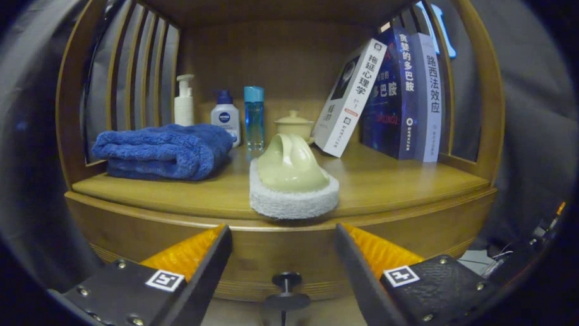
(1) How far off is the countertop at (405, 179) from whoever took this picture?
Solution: 222 mm
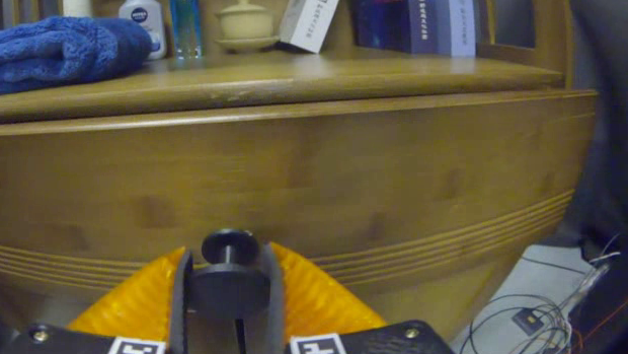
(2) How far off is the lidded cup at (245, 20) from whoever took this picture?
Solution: 350 mm
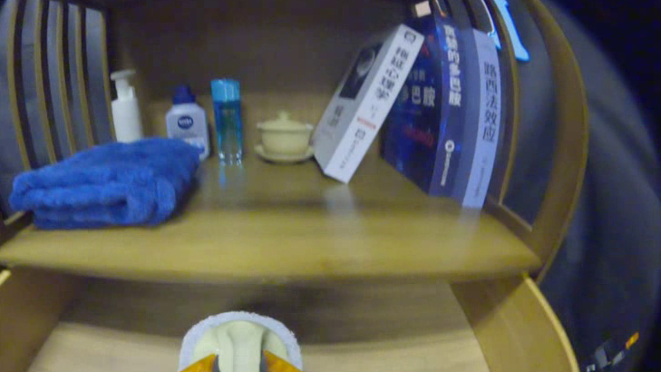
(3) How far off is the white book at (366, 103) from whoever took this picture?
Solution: 336 mm
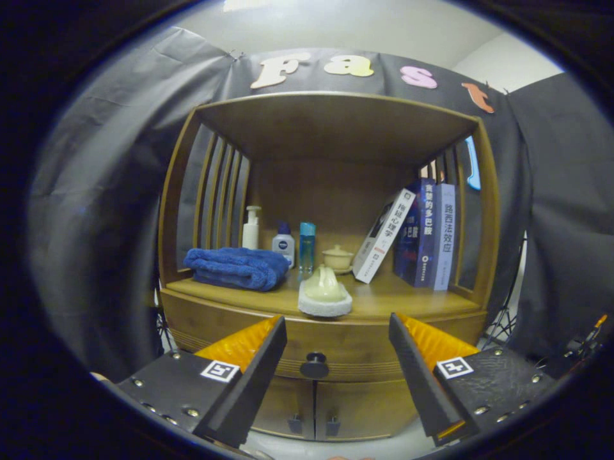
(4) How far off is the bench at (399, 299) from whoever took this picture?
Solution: 313 mm
